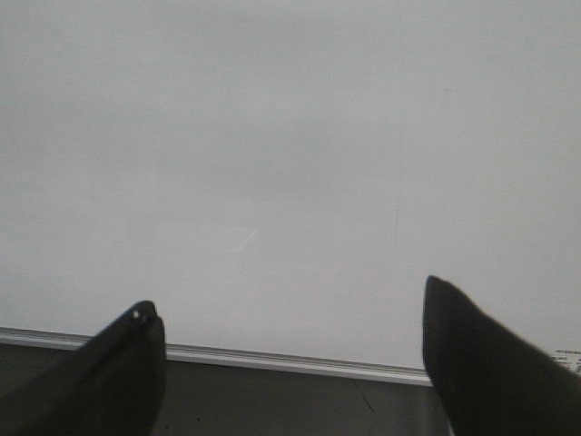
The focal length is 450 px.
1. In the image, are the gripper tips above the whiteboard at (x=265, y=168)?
no
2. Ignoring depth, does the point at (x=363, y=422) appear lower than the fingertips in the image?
yes
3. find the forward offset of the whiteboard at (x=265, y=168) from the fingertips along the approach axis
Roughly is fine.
approximately 0.22 m
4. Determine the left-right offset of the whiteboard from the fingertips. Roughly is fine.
left 0.02 m
